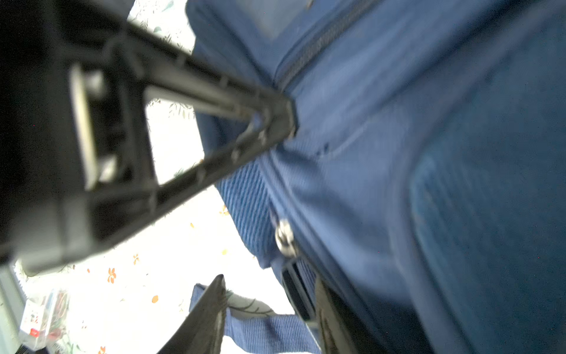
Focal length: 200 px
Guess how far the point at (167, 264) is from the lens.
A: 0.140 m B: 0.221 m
B
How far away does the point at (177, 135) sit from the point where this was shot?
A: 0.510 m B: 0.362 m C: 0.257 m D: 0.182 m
C
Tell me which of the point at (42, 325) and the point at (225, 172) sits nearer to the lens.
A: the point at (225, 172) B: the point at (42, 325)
A
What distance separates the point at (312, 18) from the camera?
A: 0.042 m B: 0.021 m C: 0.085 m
C
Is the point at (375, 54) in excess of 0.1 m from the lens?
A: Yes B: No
B
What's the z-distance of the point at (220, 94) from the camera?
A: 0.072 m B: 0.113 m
A
